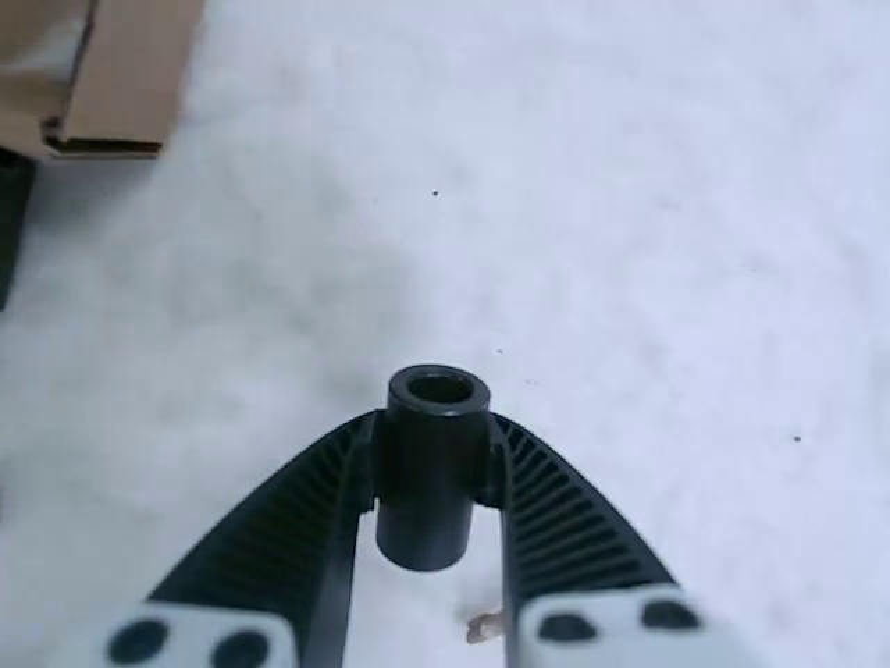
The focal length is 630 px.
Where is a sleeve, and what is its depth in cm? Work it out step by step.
Location: (433, 487)
Edge pixels: (423, 571), (439, 364)
Size in pixels = √((439 − 423)² + (571 − 364)²) = 208 px
Physical size ≈ 4.1 cm
Distance = focal length × physical size / size in pixels = 630 × 4.1 / 208 = 12.4 cm
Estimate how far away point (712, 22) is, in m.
0.12
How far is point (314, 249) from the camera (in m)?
0.14
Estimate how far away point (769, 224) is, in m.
0.13
